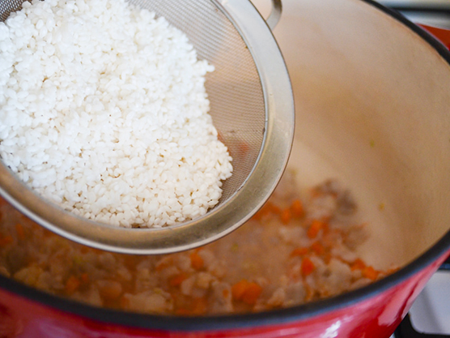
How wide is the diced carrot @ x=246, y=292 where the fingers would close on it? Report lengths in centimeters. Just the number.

1.0

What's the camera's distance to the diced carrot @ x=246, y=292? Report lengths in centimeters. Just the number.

26.5

